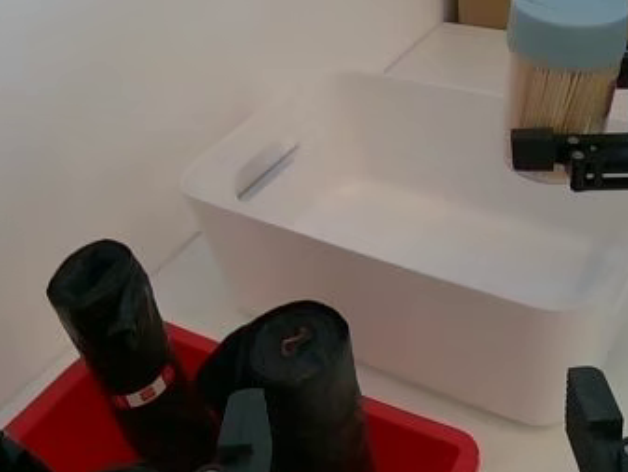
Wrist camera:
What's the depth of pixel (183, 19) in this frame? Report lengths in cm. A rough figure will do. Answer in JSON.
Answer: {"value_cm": 58}
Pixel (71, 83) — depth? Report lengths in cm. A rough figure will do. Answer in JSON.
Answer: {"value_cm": 52}
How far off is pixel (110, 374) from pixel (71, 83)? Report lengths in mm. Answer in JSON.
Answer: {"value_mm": 226}
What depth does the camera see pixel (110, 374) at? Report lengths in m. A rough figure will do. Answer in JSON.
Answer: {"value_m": 0.39}
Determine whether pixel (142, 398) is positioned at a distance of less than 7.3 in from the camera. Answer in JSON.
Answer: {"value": false}
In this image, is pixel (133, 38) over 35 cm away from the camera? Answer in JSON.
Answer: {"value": true}
